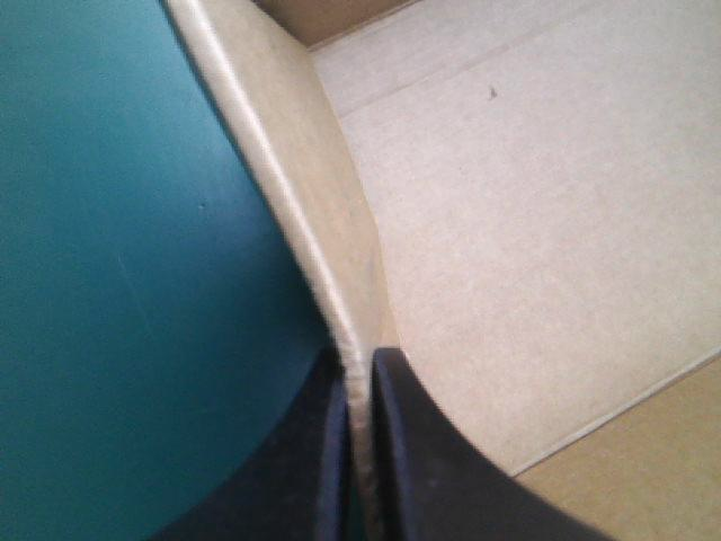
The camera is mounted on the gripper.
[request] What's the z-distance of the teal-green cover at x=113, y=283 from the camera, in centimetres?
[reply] approx. 23.7 cm
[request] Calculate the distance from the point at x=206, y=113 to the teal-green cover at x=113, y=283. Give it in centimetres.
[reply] approx. 8.3 cm
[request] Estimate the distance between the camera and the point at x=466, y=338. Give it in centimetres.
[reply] approx. 26.3 cm
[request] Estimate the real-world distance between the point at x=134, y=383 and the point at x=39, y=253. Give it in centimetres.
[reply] approx. 6.7 cm
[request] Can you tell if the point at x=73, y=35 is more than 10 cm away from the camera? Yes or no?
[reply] yes
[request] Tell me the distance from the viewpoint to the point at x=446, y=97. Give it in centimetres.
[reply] approx. 26.2 cm
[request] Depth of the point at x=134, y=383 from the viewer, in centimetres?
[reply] approx. 23.7 cm
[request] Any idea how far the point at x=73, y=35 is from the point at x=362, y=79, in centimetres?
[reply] approx. 12.6 cm
